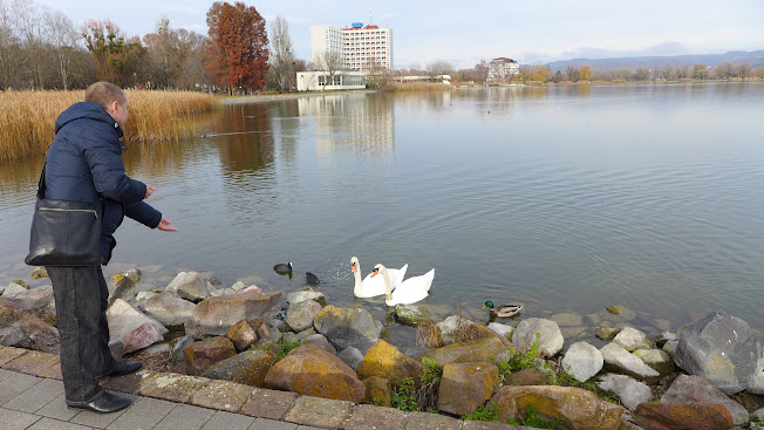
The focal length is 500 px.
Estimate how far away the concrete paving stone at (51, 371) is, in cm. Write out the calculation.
Edge pixels: (37, 374), (61, 374)
Physical size: about 18.4 cm
Size in pixels = 61 - 37 = 24 px
Distance from the camera = focal length * physical size / size in pixels = 500 * 18.4 / 24 = 383.3 cm
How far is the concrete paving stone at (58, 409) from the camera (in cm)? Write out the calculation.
Edge pixels: (37, 414), (62, 394)
Physical size: about 20.6 cm
Size in pixels = sqrt((62 - 37)^2 + (414 - 394)^2) = 32 px
Distance from the camera = focal length * physical size / size in pixels = 500 * 20.6 / 32 = 321.9 cm
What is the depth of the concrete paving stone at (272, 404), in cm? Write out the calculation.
Edge pixels: (240, 412), (297, 395)
Physical size: about 39.0 cm
Size in pixels = sqrt((297 - 240)^2 + (412 - 395)^2) = 59 px
Distance from the camera = focal length * physical size / size in pixels = 500 * 39.0 / 59 = 330.5 cm
